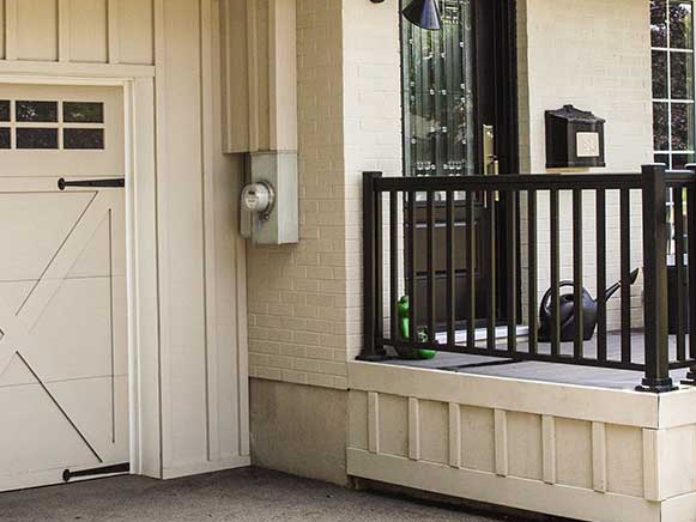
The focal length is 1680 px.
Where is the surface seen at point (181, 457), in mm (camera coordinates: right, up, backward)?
(-760, -899, -7630)

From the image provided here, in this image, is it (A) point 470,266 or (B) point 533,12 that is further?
(B) point 533,12

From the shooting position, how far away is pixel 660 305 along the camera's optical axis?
19.9 feet

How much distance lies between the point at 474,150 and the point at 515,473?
2149 mm

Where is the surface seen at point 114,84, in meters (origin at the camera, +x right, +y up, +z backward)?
(-1.04, 0.79, -7.45)

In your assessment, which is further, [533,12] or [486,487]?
[533,12]

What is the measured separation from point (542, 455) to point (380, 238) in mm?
1313

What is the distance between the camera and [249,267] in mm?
7785

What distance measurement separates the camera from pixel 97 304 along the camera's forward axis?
24.6ft

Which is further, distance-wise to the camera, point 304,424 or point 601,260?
point 304,424

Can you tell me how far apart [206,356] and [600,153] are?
7.30 feet

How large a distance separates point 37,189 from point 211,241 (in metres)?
0.86

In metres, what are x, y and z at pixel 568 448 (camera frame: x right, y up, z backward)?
(0.83, -0.71, -6.34)

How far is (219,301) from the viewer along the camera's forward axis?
774cm

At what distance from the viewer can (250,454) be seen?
7867mm

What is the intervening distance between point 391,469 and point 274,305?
101 cm

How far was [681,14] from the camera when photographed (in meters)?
9.20

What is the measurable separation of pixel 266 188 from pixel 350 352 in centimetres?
82

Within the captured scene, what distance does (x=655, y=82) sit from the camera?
9.07 meters

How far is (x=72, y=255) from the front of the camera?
7.42m

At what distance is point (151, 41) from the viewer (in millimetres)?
7474
